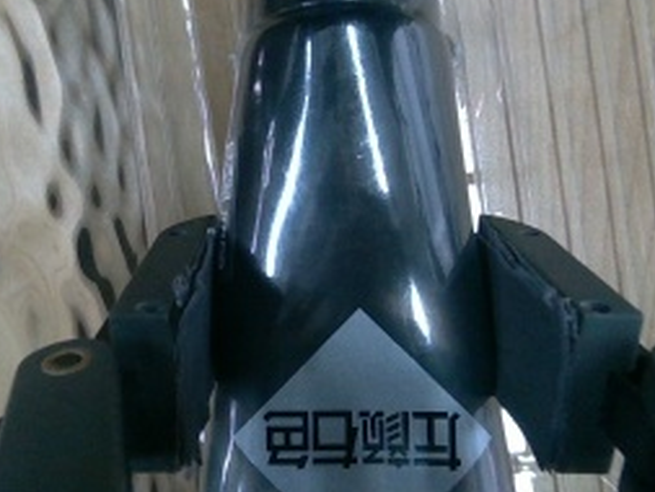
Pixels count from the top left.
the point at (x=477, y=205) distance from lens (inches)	5.3
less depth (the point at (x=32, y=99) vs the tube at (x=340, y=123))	tube at (x=340, y=123)
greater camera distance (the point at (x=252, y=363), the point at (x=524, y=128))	point at (x=524, y=128)
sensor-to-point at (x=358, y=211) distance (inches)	3.2
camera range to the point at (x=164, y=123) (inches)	5.4
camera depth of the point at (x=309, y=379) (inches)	3.2
